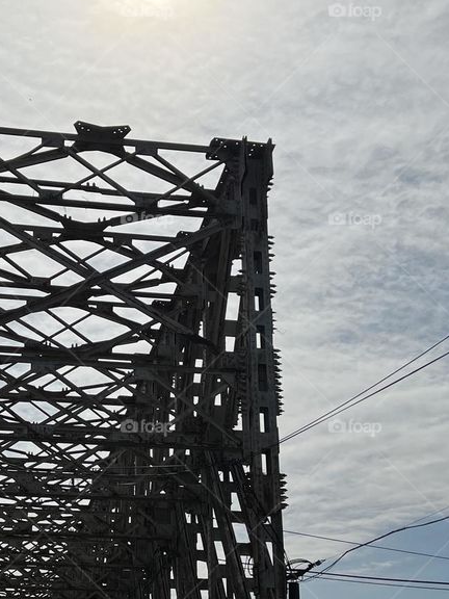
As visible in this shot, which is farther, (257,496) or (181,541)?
(181,541)

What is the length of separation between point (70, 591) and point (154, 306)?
589 inches

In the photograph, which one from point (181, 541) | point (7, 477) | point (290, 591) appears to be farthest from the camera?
point (7, 477)

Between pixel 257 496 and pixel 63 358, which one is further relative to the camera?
pixel 63 358

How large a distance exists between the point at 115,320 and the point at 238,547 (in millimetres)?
5936

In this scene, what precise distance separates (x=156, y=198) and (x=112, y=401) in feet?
16.5

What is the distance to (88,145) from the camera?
1774cm

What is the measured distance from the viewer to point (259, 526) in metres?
15.0

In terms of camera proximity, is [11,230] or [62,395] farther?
[62,395]

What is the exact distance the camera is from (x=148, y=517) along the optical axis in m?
22.6

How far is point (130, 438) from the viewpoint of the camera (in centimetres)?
2261

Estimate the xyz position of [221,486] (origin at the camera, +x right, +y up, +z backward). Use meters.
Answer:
(-0.05, -3.07, -16.64)

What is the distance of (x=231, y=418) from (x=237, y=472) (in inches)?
58.4

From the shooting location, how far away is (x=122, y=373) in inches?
878

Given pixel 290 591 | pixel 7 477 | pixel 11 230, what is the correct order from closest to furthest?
1. pixel 290 591
2. pixel 11 230
3. pixel 7 477

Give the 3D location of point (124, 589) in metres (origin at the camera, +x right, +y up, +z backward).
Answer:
(-2.90, -8.41, -28.96)

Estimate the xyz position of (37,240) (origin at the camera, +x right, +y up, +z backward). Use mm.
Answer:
(-3230, 1015, -17484)

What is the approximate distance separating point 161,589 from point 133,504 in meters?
2.45

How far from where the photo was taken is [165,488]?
21342mm

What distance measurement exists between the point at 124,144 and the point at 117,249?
184cm

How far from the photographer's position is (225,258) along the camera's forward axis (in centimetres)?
1850

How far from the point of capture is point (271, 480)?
50.0ft

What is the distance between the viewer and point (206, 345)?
17.7 metres
